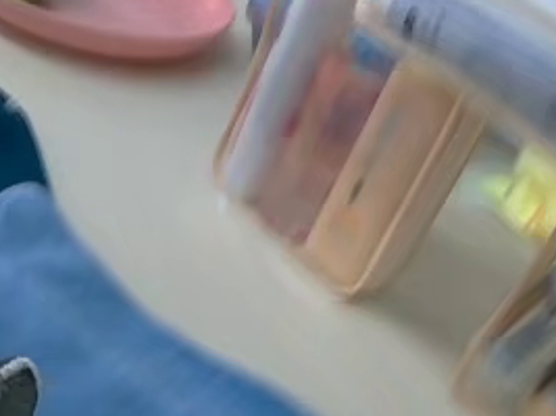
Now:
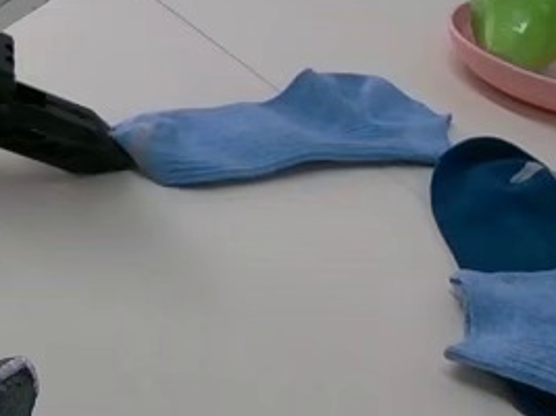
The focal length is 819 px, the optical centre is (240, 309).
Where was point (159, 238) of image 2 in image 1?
out of view
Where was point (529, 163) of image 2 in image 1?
out of view
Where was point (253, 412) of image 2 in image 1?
out of view
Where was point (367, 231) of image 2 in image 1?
out of view
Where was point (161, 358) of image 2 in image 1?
out of view
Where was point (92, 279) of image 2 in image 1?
out of view
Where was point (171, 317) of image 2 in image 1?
out of view
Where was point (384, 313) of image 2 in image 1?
out of view
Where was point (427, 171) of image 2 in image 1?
out of view
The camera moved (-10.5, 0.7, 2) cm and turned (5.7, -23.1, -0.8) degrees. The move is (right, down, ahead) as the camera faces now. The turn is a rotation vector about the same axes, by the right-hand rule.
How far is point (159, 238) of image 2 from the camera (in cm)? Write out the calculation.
Match in image 1: out of view, so can't triangulate
Depth ≈ 35.6 cm
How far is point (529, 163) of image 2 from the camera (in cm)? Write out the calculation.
Match in image 1: out of view, so can't triangulate
Depth ≈ 41.5 cm
